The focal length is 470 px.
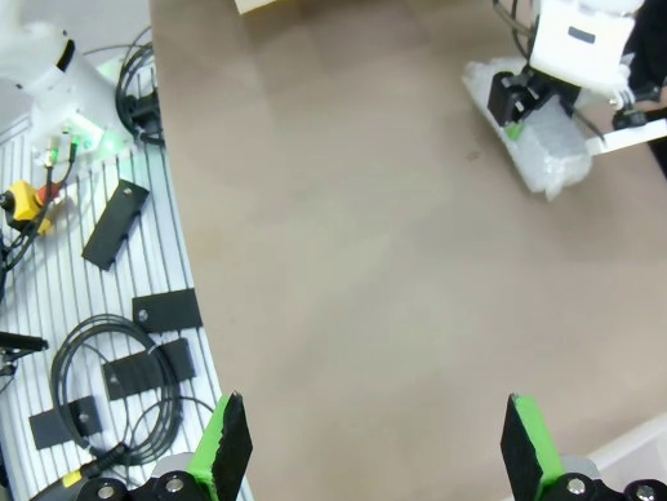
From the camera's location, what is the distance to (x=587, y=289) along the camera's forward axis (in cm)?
46.3

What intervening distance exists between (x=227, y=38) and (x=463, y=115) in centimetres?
35.8

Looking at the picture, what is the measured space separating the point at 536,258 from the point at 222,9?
57.8 cm

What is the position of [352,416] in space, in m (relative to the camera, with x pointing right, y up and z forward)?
(0.019, -0.171, 0.461)

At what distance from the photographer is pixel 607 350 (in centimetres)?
44.2

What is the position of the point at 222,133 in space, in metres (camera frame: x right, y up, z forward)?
(-0.143, 0.151, 0.579)

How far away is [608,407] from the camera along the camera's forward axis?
1.391 ft

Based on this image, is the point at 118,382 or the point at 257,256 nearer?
the point at 257,256

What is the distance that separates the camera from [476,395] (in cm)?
45.0

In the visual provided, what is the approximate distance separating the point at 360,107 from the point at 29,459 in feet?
2.538

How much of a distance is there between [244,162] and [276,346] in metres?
0.228

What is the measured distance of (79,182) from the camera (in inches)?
30.26

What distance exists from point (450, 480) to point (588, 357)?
0.199m

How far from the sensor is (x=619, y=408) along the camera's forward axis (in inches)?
16.58

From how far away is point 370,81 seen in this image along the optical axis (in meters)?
0.573

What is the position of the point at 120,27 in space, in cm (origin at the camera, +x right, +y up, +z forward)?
(-98.6, 103.5, 183.9)

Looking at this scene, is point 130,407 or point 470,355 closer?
point 470,355

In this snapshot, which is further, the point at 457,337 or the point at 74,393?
the point at 74,393

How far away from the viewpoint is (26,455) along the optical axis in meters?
0.628

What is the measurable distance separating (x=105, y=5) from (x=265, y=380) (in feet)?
7.356

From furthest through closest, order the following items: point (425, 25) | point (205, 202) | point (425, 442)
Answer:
point (425, 25)
point (205, 202)
point (425, 442)

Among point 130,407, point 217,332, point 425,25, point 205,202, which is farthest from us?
point 130,407

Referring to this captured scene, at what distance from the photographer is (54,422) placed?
2.084 ft
